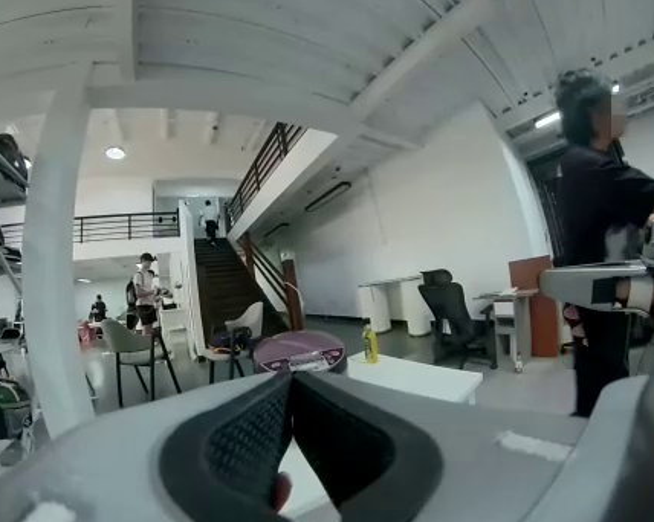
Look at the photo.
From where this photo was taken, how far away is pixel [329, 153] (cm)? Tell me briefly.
From the viewpoint of this photo, pixel [329, 153] is 261.8 centimeters away.
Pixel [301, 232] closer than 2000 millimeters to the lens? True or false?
false
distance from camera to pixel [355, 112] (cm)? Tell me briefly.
Pixel [355, 112] has a depth from the camera of 211.0 centimeters.
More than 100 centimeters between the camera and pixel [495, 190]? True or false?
true
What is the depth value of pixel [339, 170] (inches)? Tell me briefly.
From where the picture was taken, pixel [339, 170] is about 141.3 inches away.
